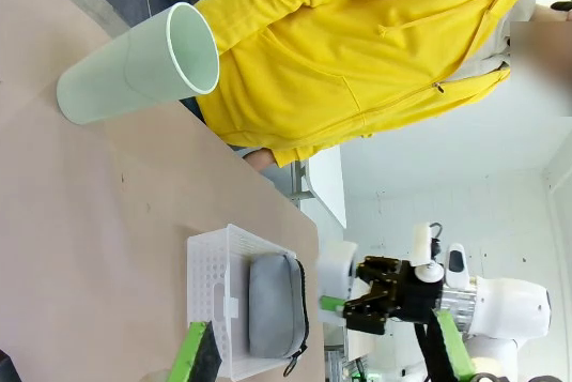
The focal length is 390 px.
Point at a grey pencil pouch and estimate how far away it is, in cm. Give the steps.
Position in the image: (278, 319)
Opposite edges: (279, 254), (279, 357)
Size in the image = 357 - 254 = 103 px
True size ≈ 18.5 cm
Distance from the camera = focal length * true size / size in the image = 390 * 18.5 / 103 = 70.0 cm
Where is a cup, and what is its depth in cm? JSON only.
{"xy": [165, 60], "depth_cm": 28.6}
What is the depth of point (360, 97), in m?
0.661
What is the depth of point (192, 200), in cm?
57.6
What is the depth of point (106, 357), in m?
0.360
